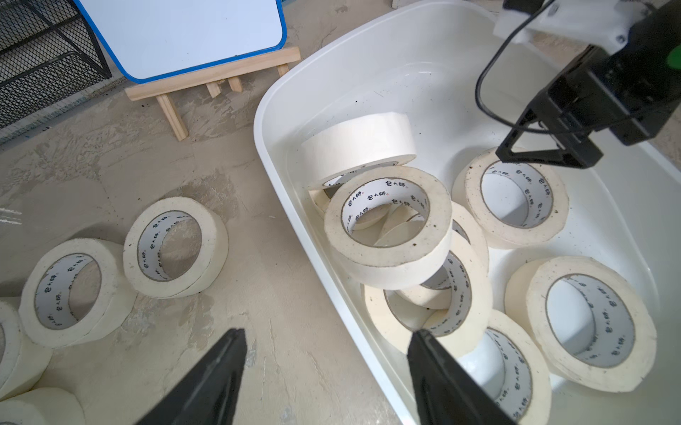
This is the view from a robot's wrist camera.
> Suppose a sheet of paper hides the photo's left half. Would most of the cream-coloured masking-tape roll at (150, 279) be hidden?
Yes
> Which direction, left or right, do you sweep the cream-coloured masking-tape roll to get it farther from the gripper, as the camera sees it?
Left
